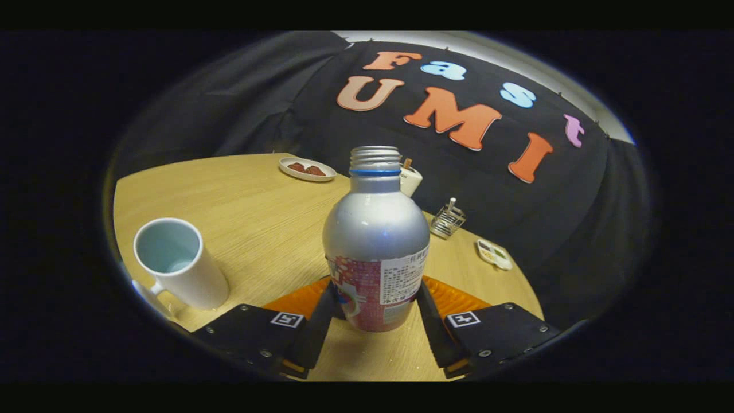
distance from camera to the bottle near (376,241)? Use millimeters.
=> Roughly 84 millimeters.
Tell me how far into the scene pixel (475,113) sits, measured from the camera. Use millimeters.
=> Pixel (475,113) sits about 603 millimeters away.
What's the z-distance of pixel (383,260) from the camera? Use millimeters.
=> It's roughly 85 millimeters from the lens.
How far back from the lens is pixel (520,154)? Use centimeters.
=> Looks like 58.1 centimeters.
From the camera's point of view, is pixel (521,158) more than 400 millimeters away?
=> Yes.
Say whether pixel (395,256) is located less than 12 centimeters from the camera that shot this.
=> Yes.
